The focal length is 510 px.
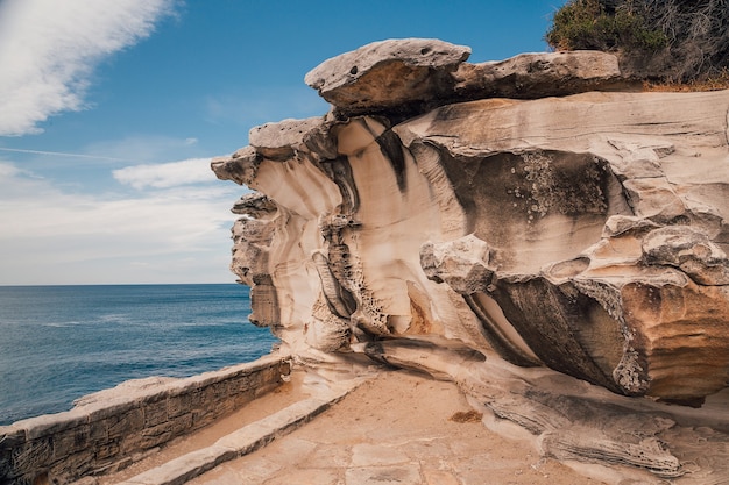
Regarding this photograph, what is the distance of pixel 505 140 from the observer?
489cm

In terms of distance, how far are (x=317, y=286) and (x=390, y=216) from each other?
8.95ft

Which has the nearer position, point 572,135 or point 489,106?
point 572,135

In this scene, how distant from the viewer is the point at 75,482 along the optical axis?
5.62 meters

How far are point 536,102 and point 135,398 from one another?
581 cm

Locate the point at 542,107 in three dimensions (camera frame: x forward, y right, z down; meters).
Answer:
(4.79, 1.67, -1.27)

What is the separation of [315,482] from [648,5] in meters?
7.00

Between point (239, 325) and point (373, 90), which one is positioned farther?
point (239, 325)

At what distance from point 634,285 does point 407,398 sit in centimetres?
394

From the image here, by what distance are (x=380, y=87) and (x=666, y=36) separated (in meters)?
3.55

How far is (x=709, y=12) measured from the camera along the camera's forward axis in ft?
20.5

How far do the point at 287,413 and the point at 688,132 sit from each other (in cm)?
490

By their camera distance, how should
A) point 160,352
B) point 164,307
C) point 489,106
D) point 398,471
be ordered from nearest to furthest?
point 398,471, point 489,106, point 160,352, point 164,307

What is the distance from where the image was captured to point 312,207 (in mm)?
8844

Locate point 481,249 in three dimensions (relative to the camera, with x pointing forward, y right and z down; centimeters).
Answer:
(484, 112, 7)

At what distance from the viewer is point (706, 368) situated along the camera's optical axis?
12.4ft

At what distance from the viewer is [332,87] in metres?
5.66

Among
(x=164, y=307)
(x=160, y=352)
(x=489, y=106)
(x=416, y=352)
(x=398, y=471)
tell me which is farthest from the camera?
(x=164, y=307)

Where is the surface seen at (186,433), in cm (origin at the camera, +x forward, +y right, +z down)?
(707, -247, 266)

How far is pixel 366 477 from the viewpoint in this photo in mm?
4367

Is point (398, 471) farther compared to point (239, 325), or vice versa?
point (239, 325)

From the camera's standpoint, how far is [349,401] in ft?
22.1

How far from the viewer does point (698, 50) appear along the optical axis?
5891mm
